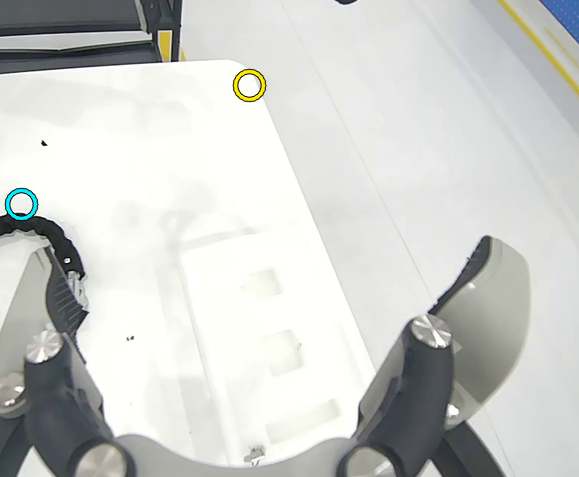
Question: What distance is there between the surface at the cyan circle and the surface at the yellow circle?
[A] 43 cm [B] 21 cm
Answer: [A] 43 cm

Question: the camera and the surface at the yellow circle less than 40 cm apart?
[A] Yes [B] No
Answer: [B] No

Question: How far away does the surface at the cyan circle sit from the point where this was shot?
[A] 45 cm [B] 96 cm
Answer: [A] 45 cm

